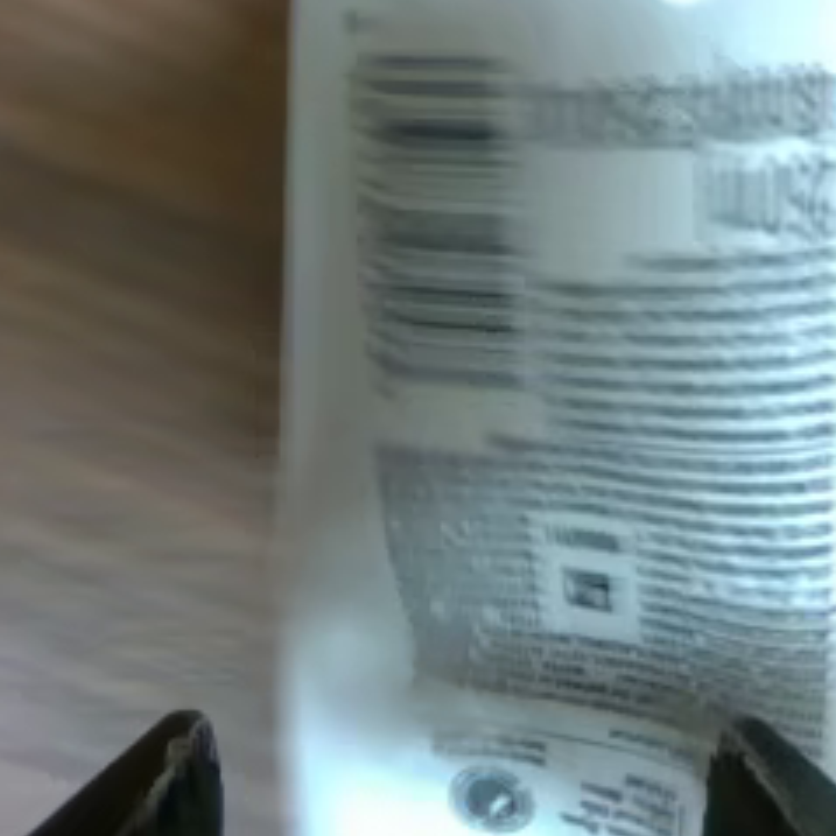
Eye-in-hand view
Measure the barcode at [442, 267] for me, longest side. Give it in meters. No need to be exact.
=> 0.03 meters
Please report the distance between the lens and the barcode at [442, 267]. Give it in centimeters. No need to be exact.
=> 10 centimeters
